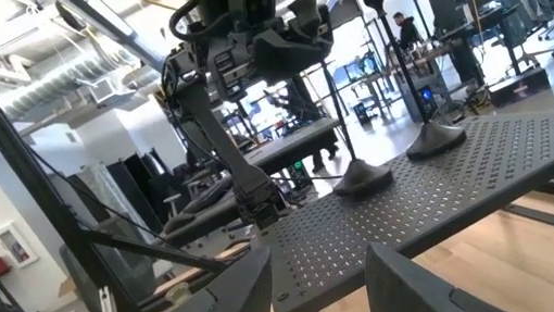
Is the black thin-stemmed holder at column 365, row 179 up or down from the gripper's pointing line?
down
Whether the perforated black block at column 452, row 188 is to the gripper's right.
yep
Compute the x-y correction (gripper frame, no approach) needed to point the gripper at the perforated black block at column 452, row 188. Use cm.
right 12.4 cm; down 4.0 cm
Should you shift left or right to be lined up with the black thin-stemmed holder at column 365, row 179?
right
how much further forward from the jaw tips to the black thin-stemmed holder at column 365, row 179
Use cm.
27.4 cm
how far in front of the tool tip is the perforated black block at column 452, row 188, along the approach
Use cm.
18.0 cm
